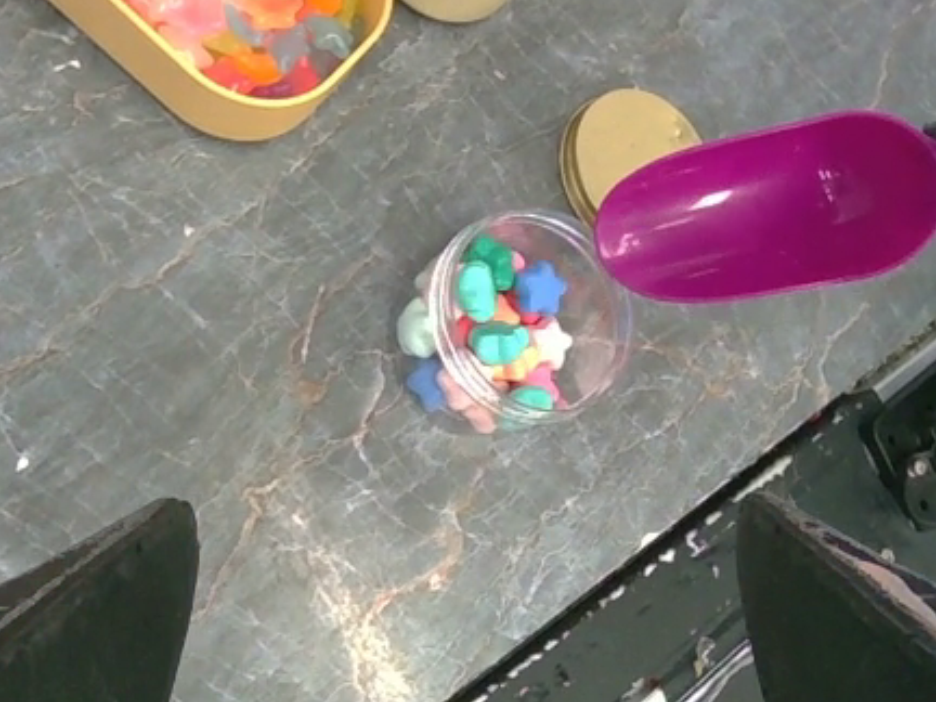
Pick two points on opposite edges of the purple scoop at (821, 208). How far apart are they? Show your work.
Physical size ≈ 5.7 cm
Endpoints: (805, 121), (835, 283)
Size in pixels = √((835 - 805)² + (283 - 121)²) = 165 px
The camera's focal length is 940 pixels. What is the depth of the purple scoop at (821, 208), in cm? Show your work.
Depth = focal length · physical size / size in pixels = 940 · 5.7 / 165 = 32.5 cm
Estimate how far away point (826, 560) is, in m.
0.112
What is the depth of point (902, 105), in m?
0.571
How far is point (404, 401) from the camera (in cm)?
39.0
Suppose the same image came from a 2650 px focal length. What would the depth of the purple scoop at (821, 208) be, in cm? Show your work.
Depth = focal length · physical size / size in pixels = 2650 · 5.7 / 165 = 91.5 cm
